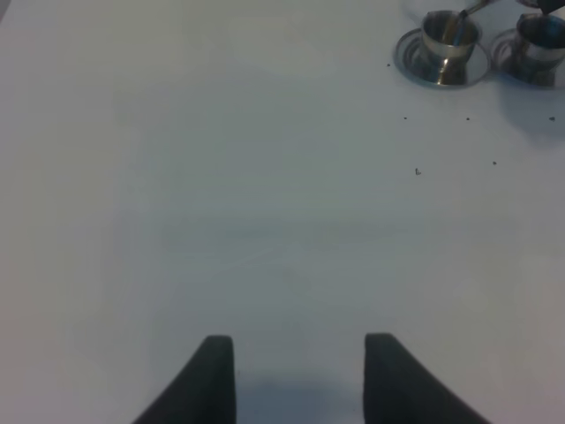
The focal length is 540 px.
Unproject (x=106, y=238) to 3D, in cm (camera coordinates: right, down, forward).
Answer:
(-12.6, 2.1, 39.0)

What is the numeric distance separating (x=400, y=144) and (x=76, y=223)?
260mm

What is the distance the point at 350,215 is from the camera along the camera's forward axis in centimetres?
40.1

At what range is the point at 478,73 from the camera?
48.3 centimetres

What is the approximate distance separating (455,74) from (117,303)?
34.3 cm

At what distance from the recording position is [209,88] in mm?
476

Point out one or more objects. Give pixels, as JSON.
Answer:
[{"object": "thin spout", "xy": [466, 13]}]

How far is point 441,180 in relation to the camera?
421 mm

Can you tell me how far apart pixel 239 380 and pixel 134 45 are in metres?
0.333

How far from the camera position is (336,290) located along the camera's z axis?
36.7 cm

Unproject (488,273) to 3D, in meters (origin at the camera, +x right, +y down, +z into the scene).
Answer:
(0.144, 0.045, 0.375)

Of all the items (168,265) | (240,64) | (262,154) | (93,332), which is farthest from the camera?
(240,64)

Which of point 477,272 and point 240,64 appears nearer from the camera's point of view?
point 477,272

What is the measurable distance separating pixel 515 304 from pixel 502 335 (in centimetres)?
2.5

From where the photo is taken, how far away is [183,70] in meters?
0.490

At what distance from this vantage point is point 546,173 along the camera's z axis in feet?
1.397

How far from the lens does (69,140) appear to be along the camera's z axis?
0.442m

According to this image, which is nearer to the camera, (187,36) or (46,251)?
(46,251)
